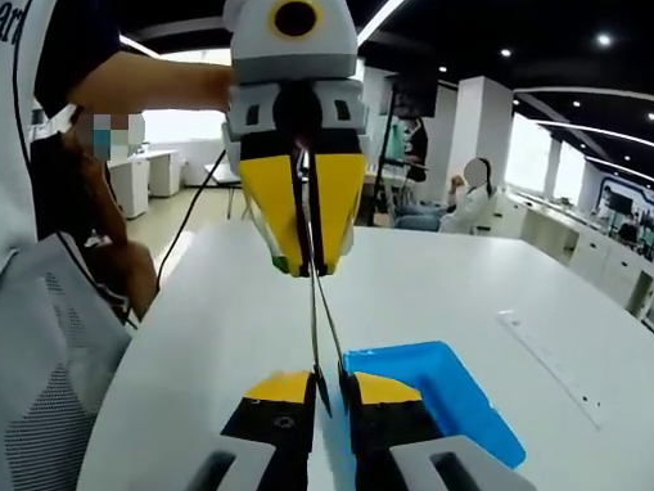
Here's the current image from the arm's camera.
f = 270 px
point (337, 408) distance from viewpoint: 23.5 cm
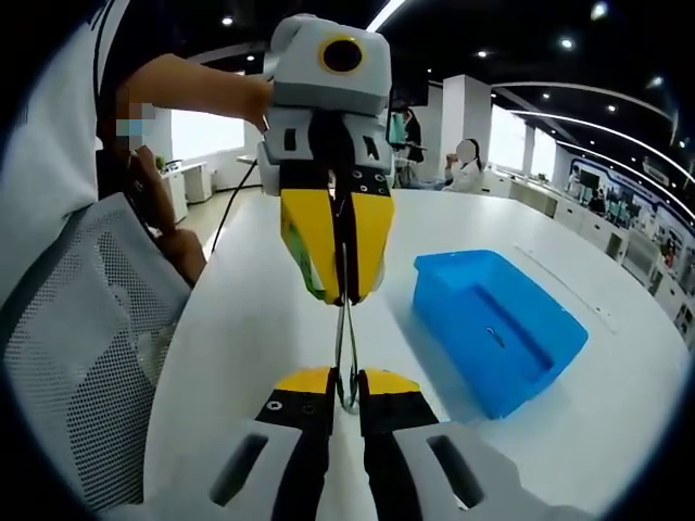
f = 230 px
the container at pixel (501, 315) distance from viewpoint: 21.8 cm
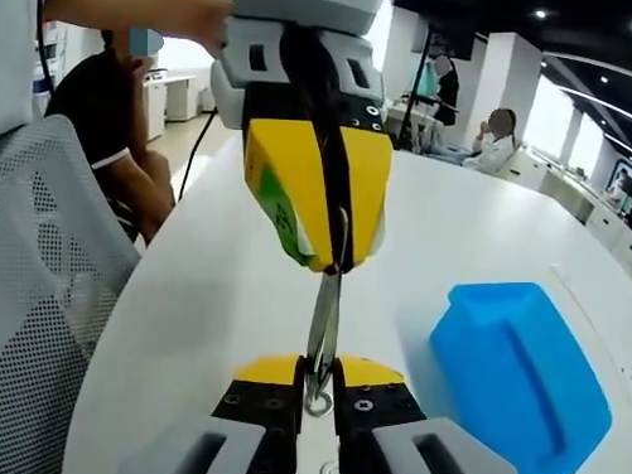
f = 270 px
point (186, 148) distance from viewpoint: 248.9 cm
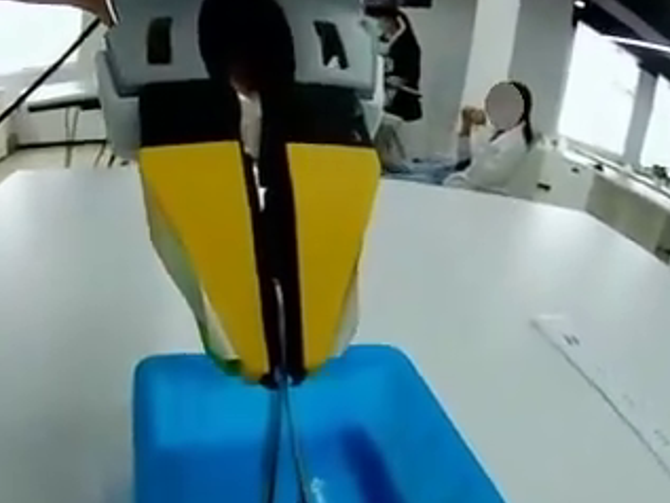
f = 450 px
the power strip at pixel (647, 427) distance from viewpoint: 25.9 cm
